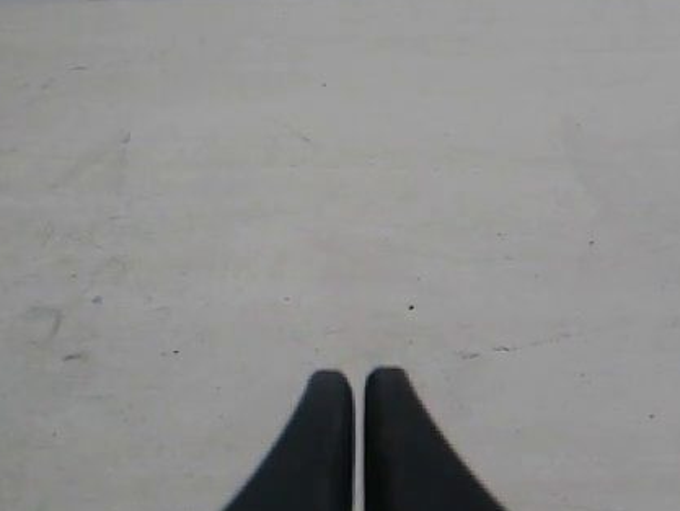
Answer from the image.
What is the distance between the camera and the point at [565, 302]? Answer in cm. A rough figure will do. Tell me briefly.
Approximately 37 centimeters.
What's the range from the camera to the point at [476, 208]? Answer in cm. A rough figure will do. Tell me briefly.
The camera is 42 centimeters from the point at [476, 208].
Is the camera more than 80 centimeters away from the point at [235, 392]? (yes/no)
No
Which one's nearer, the point at [124, 136] or the point at [264, 53]? Tell me briefly.
The point at [124, 136] is in front.
For this image, determine the depth of the point at [163, 288]. Answer in cm. A rough figure will do. Tell me briefly.
About 39 centimeters from the camera.
Judging from the image, how far is the point at [163, 288] from the point at [476, 208]? Answer in cm. A rough figure will do. Tell me briefly.
My estimate is 17 centimeters.
Let me know the depth of the point at [473, 306]. Answer in cm. A rough figure will do. Tell me briefly.
It's about 37 centimeters away.
